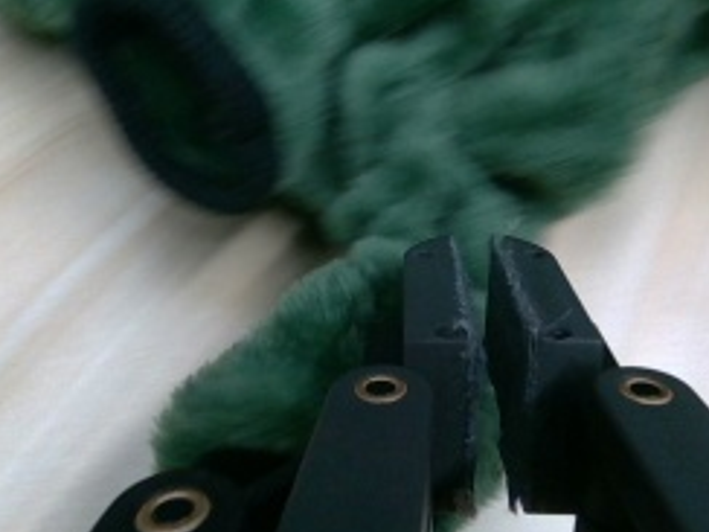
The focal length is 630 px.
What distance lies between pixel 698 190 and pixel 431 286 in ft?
0.455

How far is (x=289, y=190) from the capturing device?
0.151 meters

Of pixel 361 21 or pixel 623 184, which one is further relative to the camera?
pixel 623 184

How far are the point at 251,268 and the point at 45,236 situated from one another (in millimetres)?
49

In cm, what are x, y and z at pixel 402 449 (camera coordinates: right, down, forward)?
(0.5, 1.8, 6.2)

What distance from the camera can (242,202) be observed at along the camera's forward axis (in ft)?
0.471

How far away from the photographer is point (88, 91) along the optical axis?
0.178 m

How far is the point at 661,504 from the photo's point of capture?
0.176 feet

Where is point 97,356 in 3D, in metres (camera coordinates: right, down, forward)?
(-0.056, 0.020, 0.145)

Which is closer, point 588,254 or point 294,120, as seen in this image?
point 294,120

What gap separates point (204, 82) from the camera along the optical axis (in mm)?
129

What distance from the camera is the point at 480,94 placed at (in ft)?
0.492

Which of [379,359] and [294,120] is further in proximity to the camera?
[294,120]

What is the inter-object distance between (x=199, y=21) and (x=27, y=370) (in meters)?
0.082

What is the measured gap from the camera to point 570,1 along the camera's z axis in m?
0.154

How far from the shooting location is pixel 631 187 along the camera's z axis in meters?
0.183

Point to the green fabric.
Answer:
(385, 120)

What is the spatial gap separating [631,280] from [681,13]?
2.92 inches
